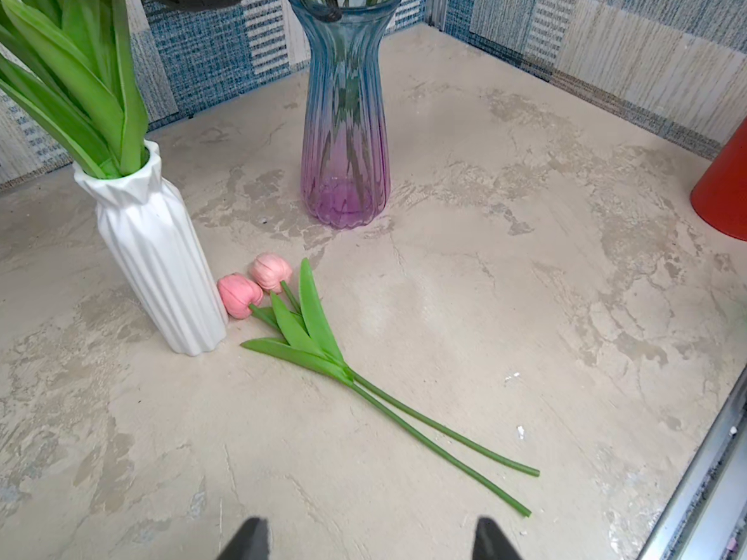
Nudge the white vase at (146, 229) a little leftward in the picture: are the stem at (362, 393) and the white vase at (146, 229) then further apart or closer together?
further apart
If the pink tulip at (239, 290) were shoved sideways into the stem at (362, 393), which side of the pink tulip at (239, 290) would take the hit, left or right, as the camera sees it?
right
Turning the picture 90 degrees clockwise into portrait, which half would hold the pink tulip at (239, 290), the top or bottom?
top
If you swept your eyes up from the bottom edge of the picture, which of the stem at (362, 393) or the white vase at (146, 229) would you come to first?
the stem
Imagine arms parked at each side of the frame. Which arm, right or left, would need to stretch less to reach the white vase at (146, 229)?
left
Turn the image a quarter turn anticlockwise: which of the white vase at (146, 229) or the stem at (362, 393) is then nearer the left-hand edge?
the white vase
